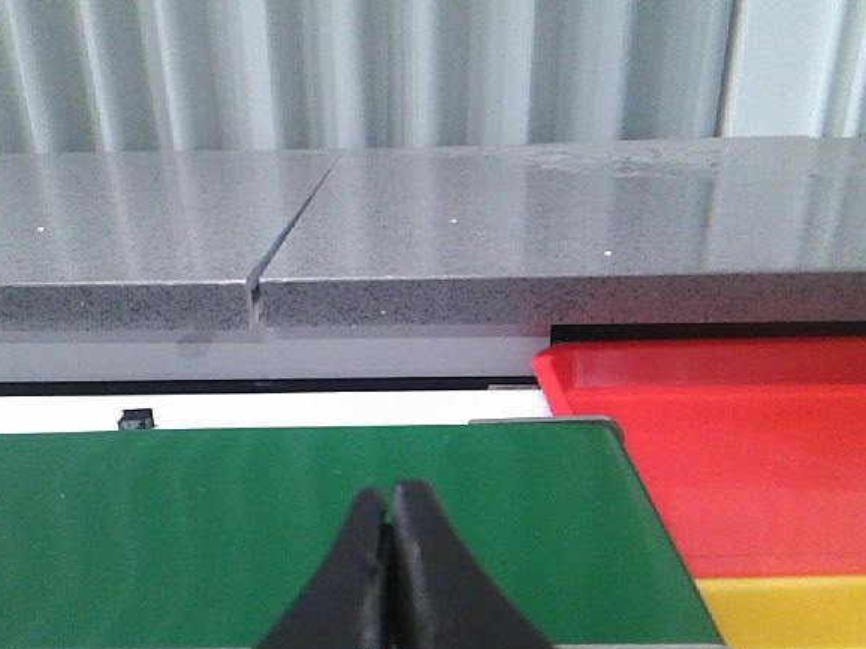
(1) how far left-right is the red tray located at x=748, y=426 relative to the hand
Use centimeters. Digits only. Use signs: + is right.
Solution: +23.7
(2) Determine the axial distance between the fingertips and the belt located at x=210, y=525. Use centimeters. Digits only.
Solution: 16.3
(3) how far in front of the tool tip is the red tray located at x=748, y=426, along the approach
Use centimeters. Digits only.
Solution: 33.3
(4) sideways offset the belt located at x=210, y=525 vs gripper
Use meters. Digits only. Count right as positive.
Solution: -0.075
